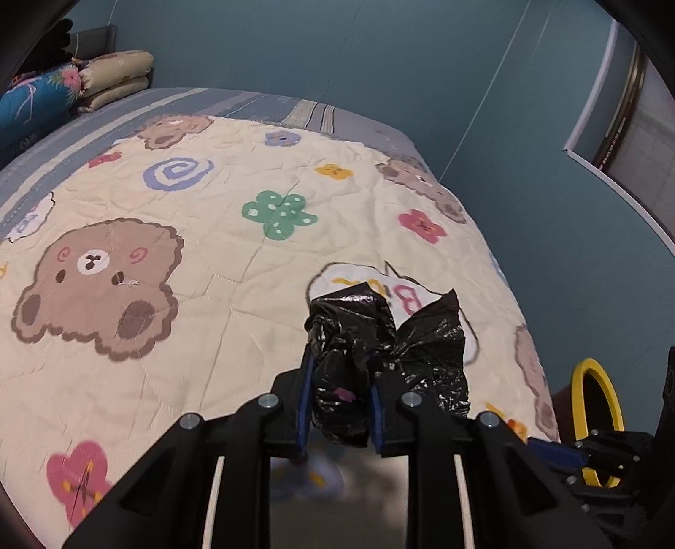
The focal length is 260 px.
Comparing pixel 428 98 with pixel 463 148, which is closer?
pixel 428 98

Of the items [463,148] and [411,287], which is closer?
[411,287]

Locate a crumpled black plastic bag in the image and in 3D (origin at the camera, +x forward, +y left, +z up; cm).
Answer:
[380, 359], at (10.4, -1.8, -3.0)

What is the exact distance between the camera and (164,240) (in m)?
0.239

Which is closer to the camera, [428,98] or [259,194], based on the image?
[259,194]

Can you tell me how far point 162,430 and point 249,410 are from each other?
132 millimetres

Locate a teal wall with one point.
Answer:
(338, 51)

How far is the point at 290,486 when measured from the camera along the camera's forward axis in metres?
0.137

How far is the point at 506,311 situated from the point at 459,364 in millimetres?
251

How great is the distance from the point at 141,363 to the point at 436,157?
1727 millimetres

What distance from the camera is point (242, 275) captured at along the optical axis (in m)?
0.245

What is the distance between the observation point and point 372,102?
1.208 meters

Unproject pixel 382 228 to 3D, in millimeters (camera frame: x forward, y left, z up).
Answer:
(362, -65, 84)

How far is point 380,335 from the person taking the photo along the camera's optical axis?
0.112m

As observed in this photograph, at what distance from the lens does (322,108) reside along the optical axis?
1.085 meters

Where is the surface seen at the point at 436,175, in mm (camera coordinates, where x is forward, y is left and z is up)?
(1506, -655, 733)

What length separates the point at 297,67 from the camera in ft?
3.468

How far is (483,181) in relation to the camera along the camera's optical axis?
106.7 cm

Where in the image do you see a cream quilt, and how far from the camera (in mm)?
[220, 270], 239 mm

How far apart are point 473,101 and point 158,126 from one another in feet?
5.220
